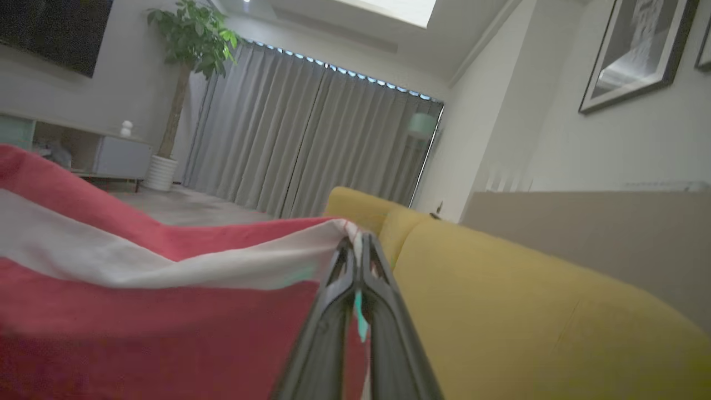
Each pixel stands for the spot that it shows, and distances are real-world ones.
What is the distance between the spot at pixel (128, 160) and the spot at pixel (651, 329), measured point to point?
3.15 metres.
Can you tell how far the spot at pixel (151, 203) is from the camera?
2.38 metres.
Judging from the image, how far is the spot at pixel (462, 43) from the spot at pixel (55, 73)?
3.36 metres.
Q: distance between the spot at pixel (587, 165) and the spot at pixel (151, 203)?
3.06 metres.
Would you say the spot at pixel (472, 269) lies more than 0.88 metres from where the camera is?
No.
